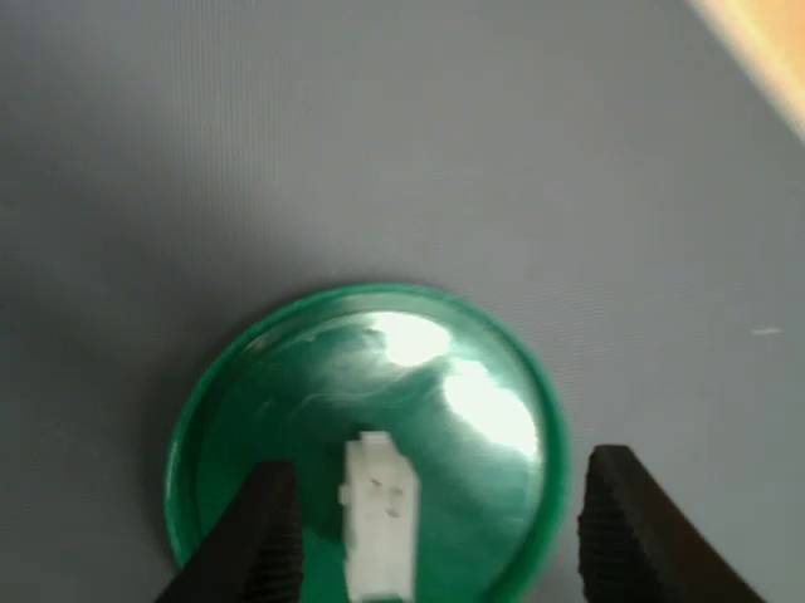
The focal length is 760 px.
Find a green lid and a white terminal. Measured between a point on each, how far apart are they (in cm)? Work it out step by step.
Green lid: at (404, 361), depth ≈ 16.6 cm
White terminal: at (379, 496), depth ≈ 14.7 cm
Gap across the image ≈ 2.5 cm
Depth gap = 16.6 - 14.7 = 1.9 cm
Straight-line distance = sqrt(gap across the image^2 + depth gap^2) = sqrt(2.5^2 + 1.9^2) = 3.1 cm
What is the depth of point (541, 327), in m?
0.175
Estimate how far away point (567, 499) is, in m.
0.181
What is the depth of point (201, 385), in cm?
15.8
